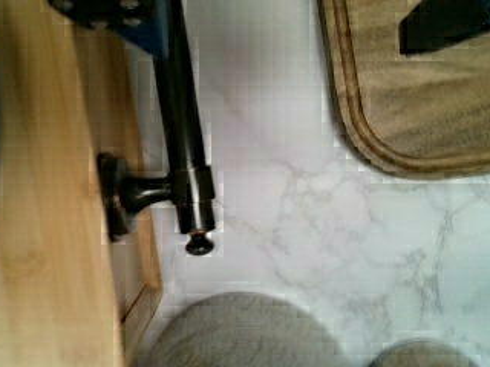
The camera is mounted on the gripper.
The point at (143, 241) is 1.0 inches above the countertop.
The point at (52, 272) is 5.2 inches above the countertop.
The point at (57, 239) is 5.2 inches above the countertop.
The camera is 13.6 inches above the countertop.
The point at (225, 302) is 0.6 inches above the countertop.
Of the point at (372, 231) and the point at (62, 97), the point at (372, 231) is lower.
